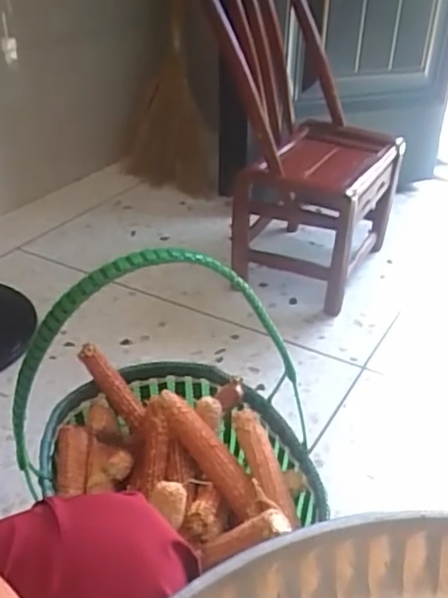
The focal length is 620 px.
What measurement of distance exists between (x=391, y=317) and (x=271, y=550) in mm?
1091

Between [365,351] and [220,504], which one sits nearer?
[220,504]

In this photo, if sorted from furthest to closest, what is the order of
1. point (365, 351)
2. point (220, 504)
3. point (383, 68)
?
point (383, 68), point (365, 351), point (220, 504)

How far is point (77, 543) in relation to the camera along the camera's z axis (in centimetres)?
33.2

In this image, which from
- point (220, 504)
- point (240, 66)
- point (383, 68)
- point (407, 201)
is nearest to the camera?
point (220, 504)

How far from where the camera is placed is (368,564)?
0.384 meters

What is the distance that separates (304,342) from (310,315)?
0.088 m

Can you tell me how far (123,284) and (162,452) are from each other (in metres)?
0.757

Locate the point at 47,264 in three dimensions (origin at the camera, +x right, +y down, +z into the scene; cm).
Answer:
(-44.9, -8.6, 161.4)

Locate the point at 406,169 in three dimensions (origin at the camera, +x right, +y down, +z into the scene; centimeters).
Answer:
(55.9, -39.4, 188.8)

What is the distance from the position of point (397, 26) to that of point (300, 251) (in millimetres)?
643

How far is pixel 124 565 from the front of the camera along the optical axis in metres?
0.331

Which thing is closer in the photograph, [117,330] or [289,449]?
[289,449]

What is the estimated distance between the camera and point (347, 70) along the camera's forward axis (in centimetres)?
164.9

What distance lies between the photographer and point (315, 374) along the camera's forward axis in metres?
1.208

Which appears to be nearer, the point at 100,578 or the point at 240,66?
the point at 100,578

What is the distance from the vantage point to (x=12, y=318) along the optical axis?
1.428m

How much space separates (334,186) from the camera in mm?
1397

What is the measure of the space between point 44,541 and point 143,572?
0.186 feet

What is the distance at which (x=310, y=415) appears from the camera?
1.115 meters

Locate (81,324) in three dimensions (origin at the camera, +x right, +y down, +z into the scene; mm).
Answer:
(-297, 55, 1302)

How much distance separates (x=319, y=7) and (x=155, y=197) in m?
0.686

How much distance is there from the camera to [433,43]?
167.9cm
